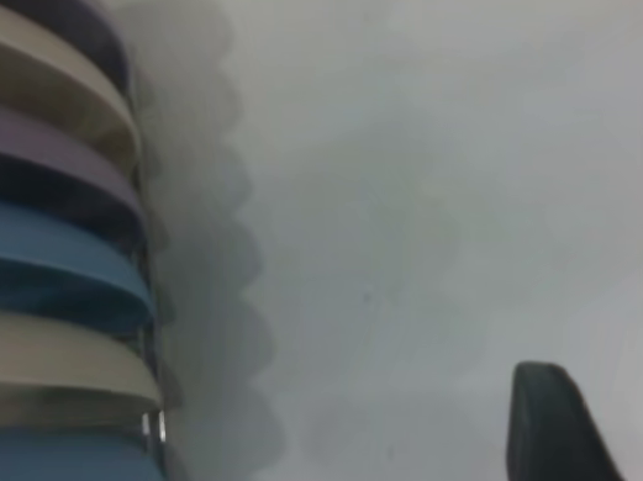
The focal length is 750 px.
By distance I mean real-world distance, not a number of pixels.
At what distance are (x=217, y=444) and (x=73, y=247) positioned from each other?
119 millimetres

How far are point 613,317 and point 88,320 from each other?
0.190 m

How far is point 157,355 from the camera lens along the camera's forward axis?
0.347 m

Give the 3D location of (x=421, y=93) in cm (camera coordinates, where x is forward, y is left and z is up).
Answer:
(30.8, -4.1, 6.1)

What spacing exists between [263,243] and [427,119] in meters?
0.092

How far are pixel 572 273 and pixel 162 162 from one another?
0.204 meters

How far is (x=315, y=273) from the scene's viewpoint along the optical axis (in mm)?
321

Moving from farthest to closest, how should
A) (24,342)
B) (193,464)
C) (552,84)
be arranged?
(193,464) > (552,84) > (24,342)

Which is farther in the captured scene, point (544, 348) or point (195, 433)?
point (195, 433)

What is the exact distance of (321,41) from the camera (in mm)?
336

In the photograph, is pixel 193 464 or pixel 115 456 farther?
pixel 193 464

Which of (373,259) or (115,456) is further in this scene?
(373,259)

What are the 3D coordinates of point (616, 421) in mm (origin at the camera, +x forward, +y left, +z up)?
(255, -100, -62)

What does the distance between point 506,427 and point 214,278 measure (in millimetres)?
147

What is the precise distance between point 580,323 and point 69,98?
0.205 meters

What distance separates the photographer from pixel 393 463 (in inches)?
11.52

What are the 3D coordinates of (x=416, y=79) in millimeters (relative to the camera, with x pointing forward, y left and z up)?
(310, -39, 67)

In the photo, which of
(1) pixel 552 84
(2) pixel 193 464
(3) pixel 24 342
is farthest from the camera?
(2) pixel 193 464

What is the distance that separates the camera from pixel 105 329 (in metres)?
0.295

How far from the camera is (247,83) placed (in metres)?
0.353

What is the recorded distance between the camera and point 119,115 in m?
0.306

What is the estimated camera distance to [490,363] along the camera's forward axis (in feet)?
0.916

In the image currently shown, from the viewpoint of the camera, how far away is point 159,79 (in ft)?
1.251
